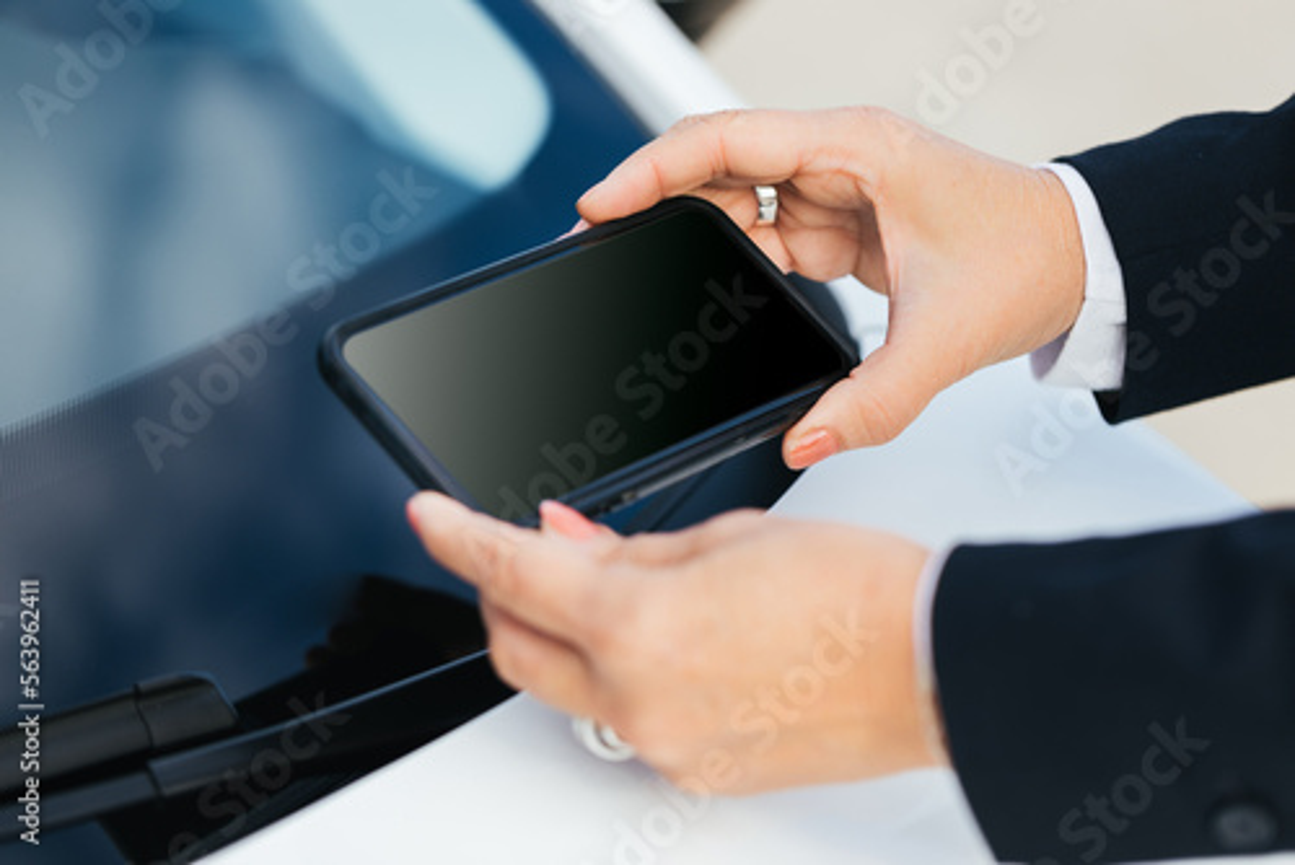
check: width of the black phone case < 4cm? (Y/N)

N.

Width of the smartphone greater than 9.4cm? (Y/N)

N.

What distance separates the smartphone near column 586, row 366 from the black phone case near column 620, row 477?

Approx. 3.8cm.

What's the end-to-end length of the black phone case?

Approx. 13.7cm.

